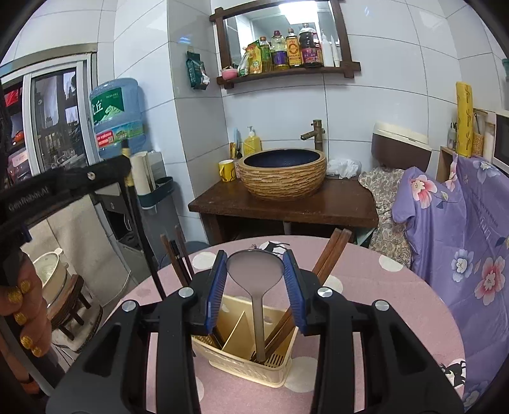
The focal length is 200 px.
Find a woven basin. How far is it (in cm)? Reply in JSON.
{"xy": [283, 174], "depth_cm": 67.5}
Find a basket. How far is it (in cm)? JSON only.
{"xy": [235, 314], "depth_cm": 22.6}
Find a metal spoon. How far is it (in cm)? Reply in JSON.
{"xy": [255, 270], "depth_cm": 11.3}
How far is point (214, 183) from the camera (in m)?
1.059
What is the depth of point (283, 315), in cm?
19.2
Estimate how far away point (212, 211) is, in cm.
82.7
